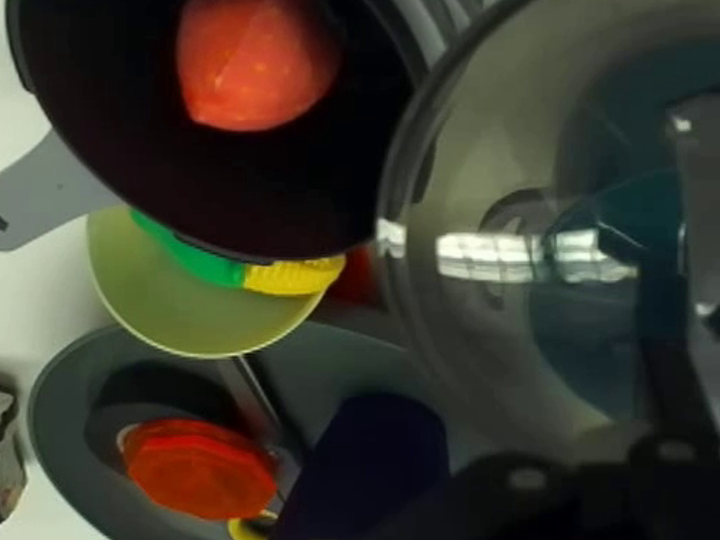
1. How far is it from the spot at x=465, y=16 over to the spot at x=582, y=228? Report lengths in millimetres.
107
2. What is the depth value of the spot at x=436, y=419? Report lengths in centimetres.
45.3
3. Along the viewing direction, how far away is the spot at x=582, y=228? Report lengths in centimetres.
16.9
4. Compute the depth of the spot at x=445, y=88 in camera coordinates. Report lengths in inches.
6.5
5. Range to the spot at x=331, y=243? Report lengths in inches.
12.4
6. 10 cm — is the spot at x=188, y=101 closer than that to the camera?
No.
